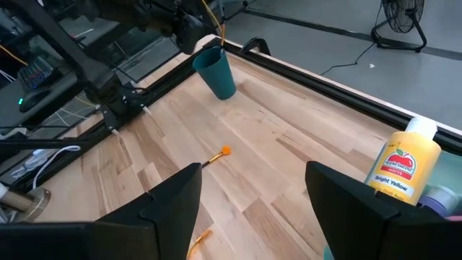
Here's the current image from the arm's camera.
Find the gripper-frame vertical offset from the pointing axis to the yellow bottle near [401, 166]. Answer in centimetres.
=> down 6.8 centimetres
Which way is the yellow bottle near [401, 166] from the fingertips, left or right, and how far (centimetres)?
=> right 16.6 centimetres
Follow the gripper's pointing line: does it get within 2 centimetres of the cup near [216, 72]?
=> no
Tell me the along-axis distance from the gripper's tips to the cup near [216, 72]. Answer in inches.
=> 17.2 inches
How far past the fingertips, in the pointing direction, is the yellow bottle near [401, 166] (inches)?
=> 4.8 inches
